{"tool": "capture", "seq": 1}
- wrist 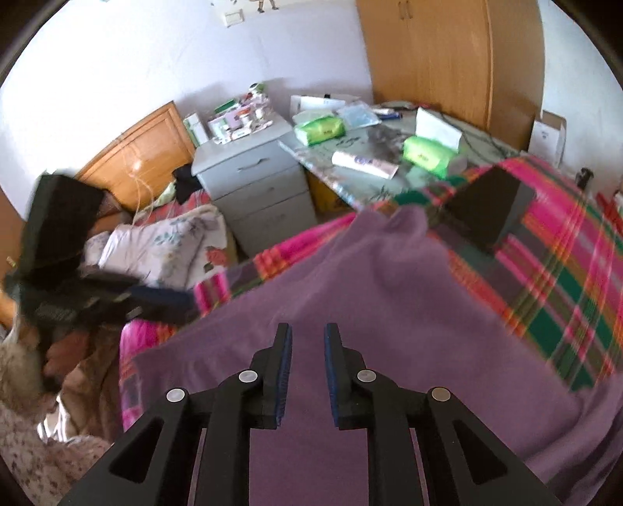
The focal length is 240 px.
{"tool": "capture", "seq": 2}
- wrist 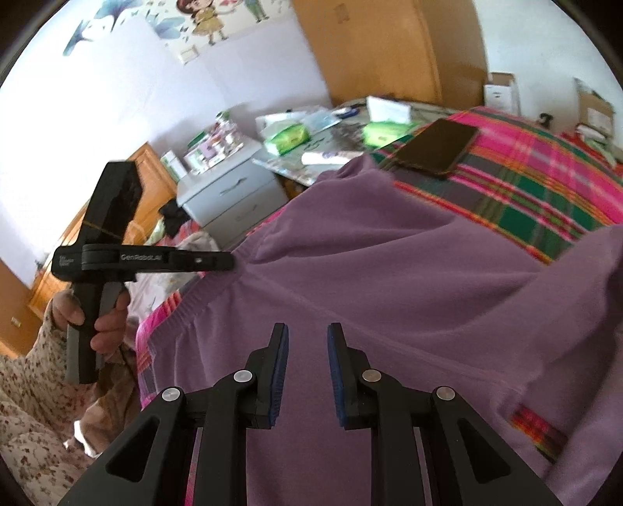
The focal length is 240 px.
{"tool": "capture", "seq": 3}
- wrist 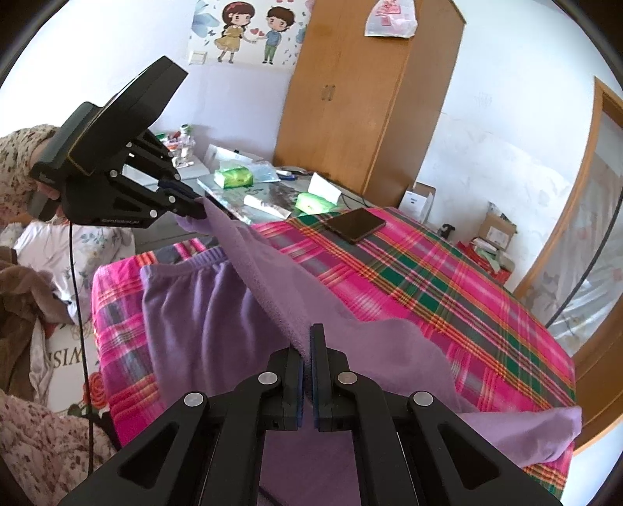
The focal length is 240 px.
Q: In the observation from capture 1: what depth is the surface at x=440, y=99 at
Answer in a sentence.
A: The surface at x=440, y=99 has a depth from the camera of 0.730m.
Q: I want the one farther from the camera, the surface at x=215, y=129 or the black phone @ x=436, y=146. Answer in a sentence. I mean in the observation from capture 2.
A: Between the black phone @ x=436, y=146 and the surface at x=215, y=129, the one that lies farther from the camera is the surface at x=215, y=129.
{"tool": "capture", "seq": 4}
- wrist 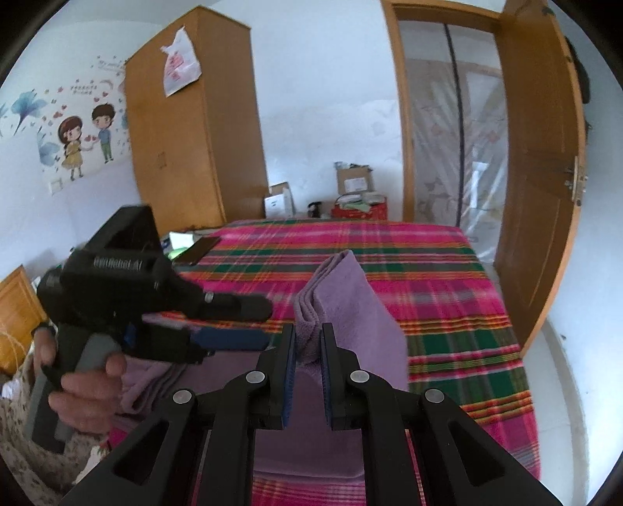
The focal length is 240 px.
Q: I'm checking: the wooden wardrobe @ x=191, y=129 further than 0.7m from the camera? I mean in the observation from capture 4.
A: Yes.
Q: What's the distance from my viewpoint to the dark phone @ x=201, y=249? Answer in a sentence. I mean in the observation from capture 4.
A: The distance from the camera to the dark phone @ x=201, y=249 is 0.625m.
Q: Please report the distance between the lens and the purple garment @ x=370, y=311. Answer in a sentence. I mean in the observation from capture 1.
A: The distance between the lens and the purple garment @ x=370, y=311 is 0.158m.
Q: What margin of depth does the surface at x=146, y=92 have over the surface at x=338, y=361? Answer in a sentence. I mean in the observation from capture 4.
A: From the viewpoint, the surface at x=146, y=92 is farther than the surface at x=338, y=361 by approximately 0.906m.
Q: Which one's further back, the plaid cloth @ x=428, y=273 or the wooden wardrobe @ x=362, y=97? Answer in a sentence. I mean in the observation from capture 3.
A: Of the plaid cloth @ x=428, y=273 and the wooden wardrobe @ x=362, y=97, the camera is farther from the wooden wardrobe.
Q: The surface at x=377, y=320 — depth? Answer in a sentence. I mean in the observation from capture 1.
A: The surface at x=377, y=320 lies at roughly 0.155m from the camera.
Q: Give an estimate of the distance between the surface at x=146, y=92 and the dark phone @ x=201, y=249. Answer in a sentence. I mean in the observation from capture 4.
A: A straight line from the surface at x=146, y=92 to the dark phone @ x=201, y=249 would be 1.409m long.
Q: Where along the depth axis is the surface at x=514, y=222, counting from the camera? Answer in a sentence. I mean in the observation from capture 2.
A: The surface at x=514, y=222 sits 0.169m from the camera.
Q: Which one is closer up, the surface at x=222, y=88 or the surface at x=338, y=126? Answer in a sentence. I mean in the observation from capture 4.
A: Of the surface at x=222, y=88 and the surface at x=338, y=126, the one in front from the camera's view is the surface at x=222, y=88.
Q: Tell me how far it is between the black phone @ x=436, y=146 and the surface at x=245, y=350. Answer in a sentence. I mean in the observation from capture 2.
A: The segment joining the black phone @ x=436, y=146 and the surface at x=245, y=350 has a length of 0.330m.
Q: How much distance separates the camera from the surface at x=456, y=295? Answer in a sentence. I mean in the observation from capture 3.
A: The distance from the camera to the surface at x=456, y=295 is 0.406m.
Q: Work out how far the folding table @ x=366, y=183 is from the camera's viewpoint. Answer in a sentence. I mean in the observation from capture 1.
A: Judging by eye, the folding table @ x=366, y=183 is 0.496m from the camera.
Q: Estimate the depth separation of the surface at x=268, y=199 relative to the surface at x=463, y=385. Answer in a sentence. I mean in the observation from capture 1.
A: How much farther the surface at x=268, y=199 is than the surface at x=463, y=385 from the camera: 0.868m.
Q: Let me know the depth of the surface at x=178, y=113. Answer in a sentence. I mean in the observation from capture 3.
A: Seen from the camera, the surface at x=178, y=113 lies at a depth of 1.025m.
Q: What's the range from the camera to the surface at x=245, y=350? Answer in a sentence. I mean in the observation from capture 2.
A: Along the camera's viewing axis, the surface at x=245, y=350 is 0.178m out.
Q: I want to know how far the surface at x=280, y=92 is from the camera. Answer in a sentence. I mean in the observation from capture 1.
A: The estimated depth of the surface at x=280, y=92 from the camera is 1.058m.
